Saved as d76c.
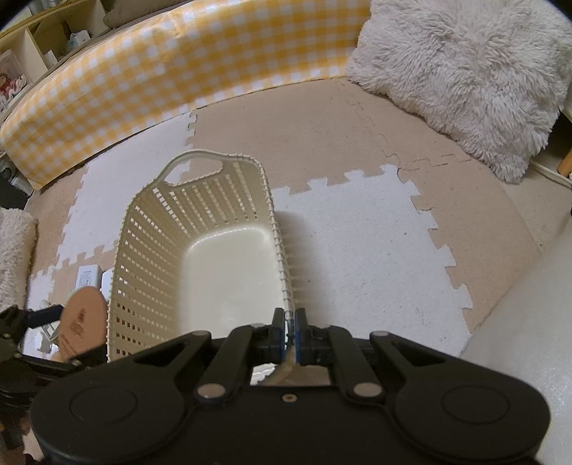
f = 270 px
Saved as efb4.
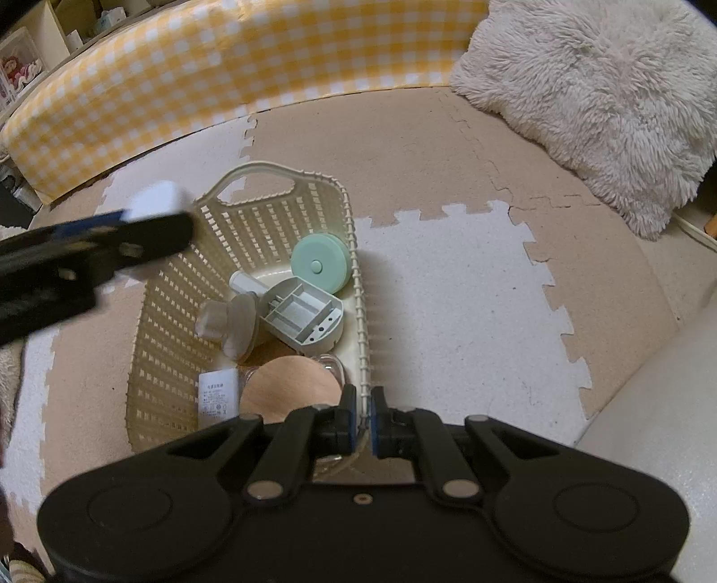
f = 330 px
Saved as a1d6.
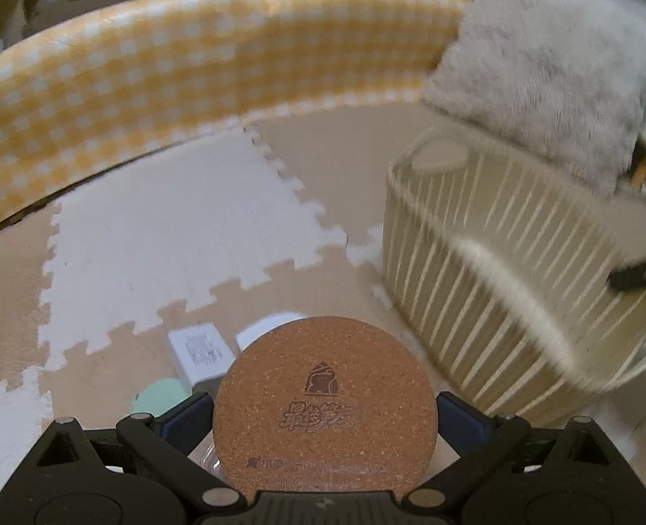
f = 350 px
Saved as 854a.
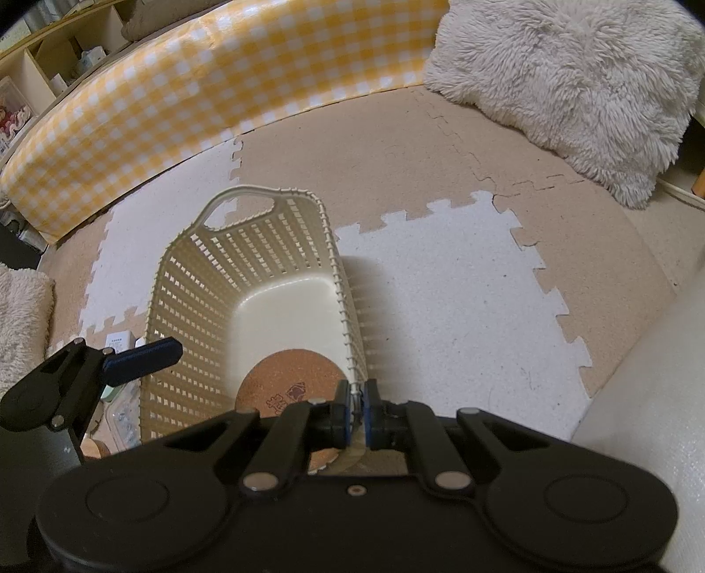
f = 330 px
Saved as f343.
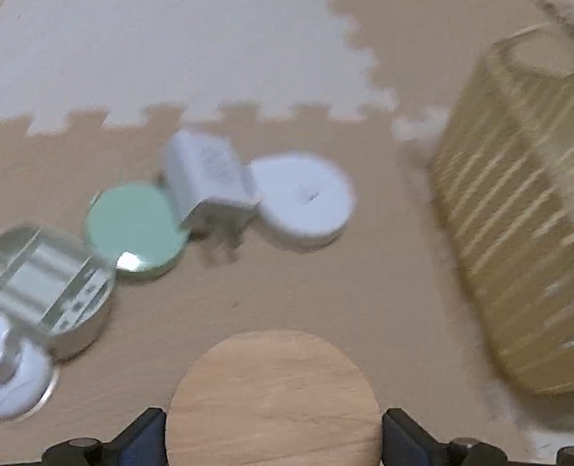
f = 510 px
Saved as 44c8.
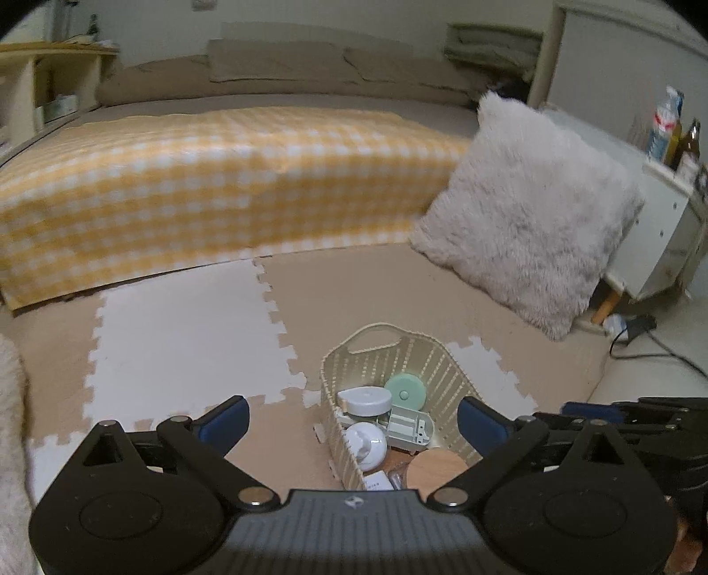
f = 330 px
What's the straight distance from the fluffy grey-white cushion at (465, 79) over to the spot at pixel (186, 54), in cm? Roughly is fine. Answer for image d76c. 43 centimetres
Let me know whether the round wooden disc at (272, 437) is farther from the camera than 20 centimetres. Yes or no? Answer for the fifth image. no
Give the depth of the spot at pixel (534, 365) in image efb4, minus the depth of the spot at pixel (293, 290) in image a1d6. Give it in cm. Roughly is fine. -4 centimetres
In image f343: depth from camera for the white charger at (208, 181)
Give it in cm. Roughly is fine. 23 centimetres
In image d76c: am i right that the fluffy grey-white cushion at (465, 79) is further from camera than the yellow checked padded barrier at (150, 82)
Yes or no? no
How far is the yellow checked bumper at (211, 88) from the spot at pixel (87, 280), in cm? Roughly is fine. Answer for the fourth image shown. 36 centimetres
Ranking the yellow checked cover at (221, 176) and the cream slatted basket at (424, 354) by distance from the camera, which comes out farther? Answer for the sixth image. the yellow checked cover
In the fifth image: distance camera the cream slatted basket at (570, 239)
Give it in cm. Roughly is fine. 19 centimetres
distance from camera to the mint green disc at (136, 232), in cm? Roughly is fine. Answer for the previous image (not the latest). 23 centimetres
